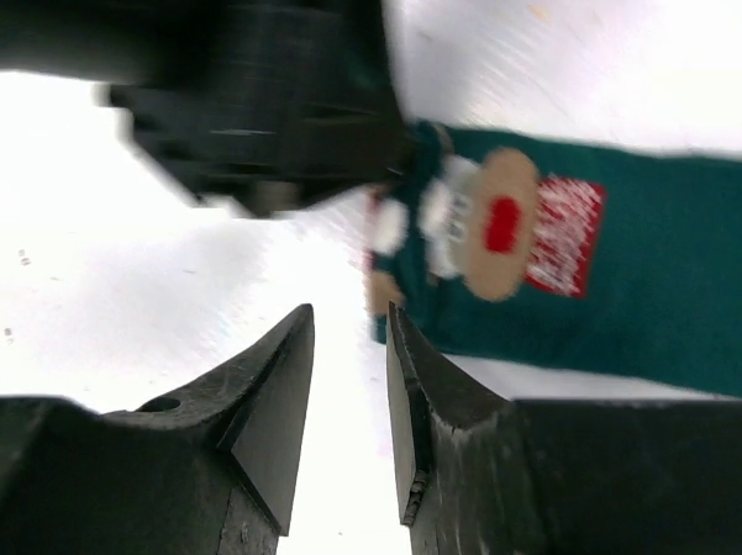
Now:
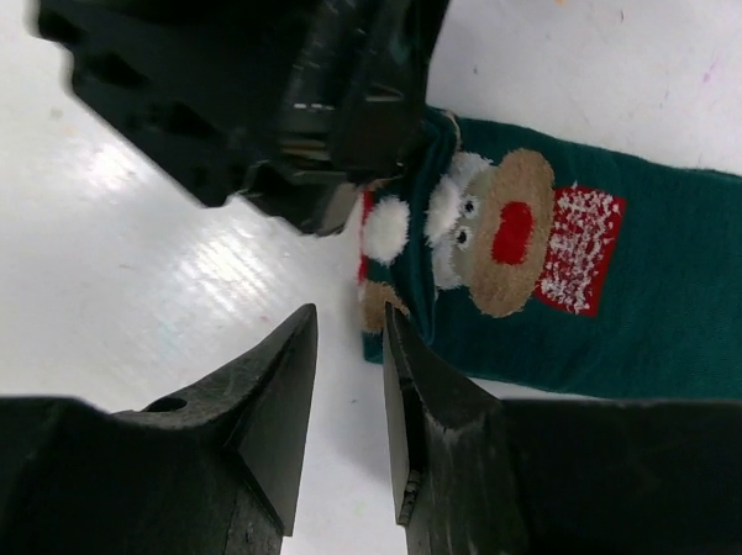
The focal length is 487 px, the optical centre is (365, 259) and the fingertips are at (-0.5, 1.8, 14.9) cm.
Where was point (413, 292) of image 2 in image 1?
[408, 277]
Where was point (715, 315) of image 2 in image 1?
[705, 292]
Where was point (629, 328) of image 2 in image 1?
[618, 307]
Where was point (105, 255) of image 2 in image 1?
[175, 262]
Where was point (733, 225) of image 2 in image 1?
[716, 204]
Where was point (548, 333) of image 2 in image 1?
[540, 314]
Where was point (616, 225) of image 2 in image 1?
[598, 212]
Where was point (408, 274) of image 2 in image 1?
[402, 262]
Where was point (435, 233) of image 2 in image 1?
[428, 228]
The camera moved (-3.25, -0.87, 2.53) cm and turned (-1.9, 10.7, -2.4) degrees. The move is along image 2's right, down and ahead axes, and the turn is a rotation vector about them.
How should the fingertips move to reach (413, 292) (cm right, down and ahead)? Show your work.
Same point in image 1: (408, 277)
Lens distortion: small
With the camera's turn undone = (408, 277) rotated by (1.9, -10.7, 2.4) degrees = (316, 261)
Shift in x = 316 - 413 = -97 px
Pixels from centre = 316 - 365 = -49 px
Depth = (focal length · move right - pixels from centre · move ahead) / shift = (487 · (-3.25) - (-49) · 2.53) / (-97) = (-1582.75 - (-123.97)) / (-97) = -1458.78 / (-97) = 15.0 cm
Right of the camera = (x - centre x) · depth / focal length = (413 - 365) · 15.0 / 487 = 1.5 cm
Down from the camera = (y - centre y) · depth / focal length = (292 - 259) · 15.0 / 487 = 1.0 cm
Offset = (right, down, depth) - fingertips = (1.5, 1.0, 15.0) - (-0.5, 1.8, 14.9) = (2.0, -0.8, 0.1) cm
Would closing now pinch that exact spot? maybe
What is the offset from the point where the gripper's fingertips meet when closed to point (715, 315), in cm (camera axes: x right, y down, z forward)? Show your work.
Same point in image 1: (705, 292)
Lens distortion: small
With the camera's turn undone = (705, 292) rotated by (1.9, -10.7, 2.4) degrees = (582, 284)
Shift in x = 582 - 715 = -133 px
Pixels from centre = 582 - 365 = 217 px
Depth = (focal length · move right - pixels from centre · move ahead) / shift = (487 · (-3.25) - 217 · 2.53) / (-133) = (-1582.75 - 549.01) / (-133) = -2131.76 / (-133) = 16.0 cm
Right of the camera ≈ 11.7 cm
Down from the camera ≈ 1.9 cm
Offset = (right, down, depth) - fingertips = (11.7, 1.9, 16.0) - (-0.5, 1.8, 14.9) = (12.2, 0.1, 1.1) cm
Would closing now pinch that exact spot? no
